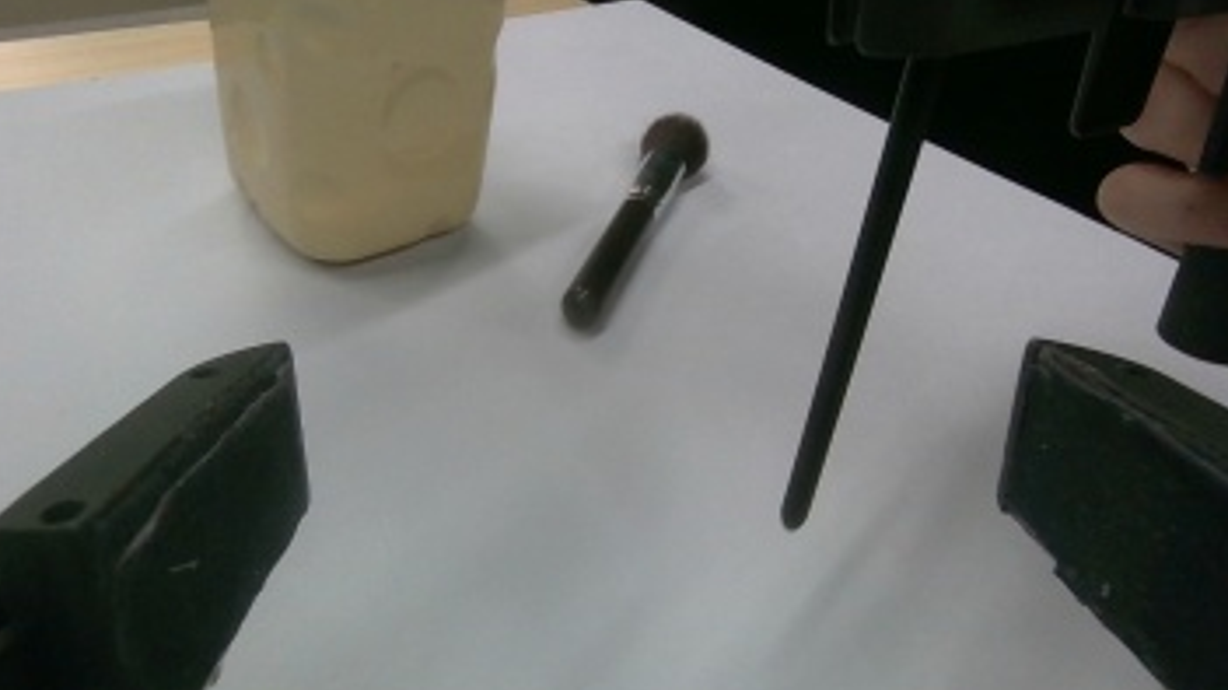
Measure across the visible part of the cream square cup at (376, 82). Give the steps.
Actual size ≈ 9.6 cm
Edges: (218, 82), (495, 82)
Size in pixels = 495 − 218 = 277 px
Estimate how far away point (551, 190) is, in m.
0.35
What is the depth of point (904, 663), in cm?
20.5
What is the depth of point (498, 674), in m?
0.18
